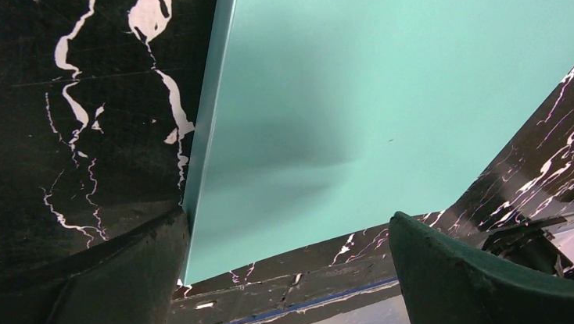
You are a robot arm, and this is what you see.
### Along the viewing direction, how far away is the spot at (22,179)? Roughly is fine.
12 centimetres.

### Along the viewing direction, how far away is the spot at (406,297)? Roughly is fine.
12 centimetres.

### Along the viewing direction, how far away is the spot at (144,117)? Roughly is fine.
12 centimetres.

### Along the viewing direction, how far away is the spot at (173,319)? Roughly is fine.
24 centimetres.

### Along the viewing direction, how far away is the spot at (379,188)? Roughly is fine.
21 centimetres.

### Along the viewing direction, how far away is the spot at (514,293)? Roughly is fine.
6 centimetres.

